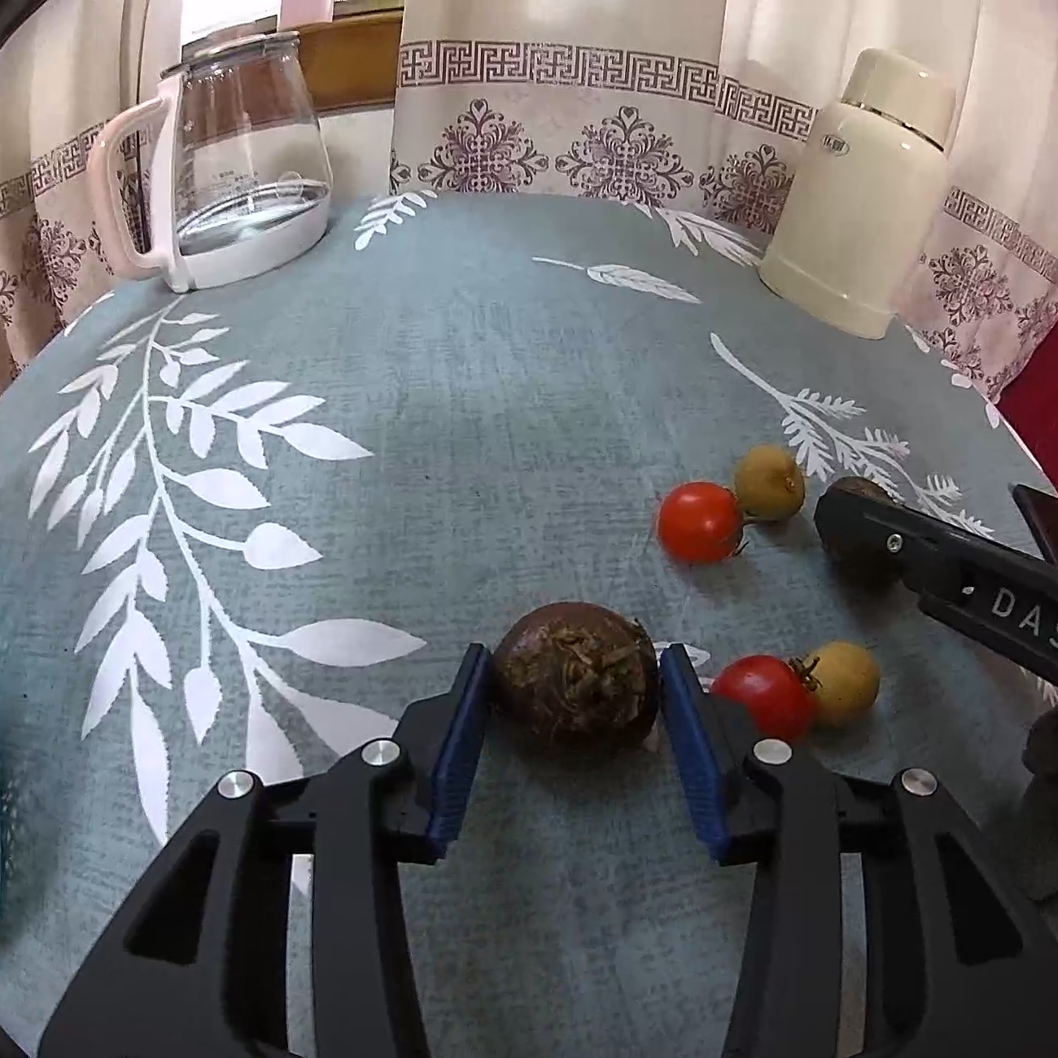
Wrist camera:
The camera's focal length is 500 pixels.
Seen from the camera, the red tomato at pixel column 765, row 684 lies at a depth of 11.4 centimetres.
The width of the dark brown fruit at pixel column 575, row 670 is 3.7 centimetres.
Of the tan round fruit at pixel column 765, row 483 and the dark brown fruit at pixel column 575, row 670, the camera is farther from the tan round fruit.
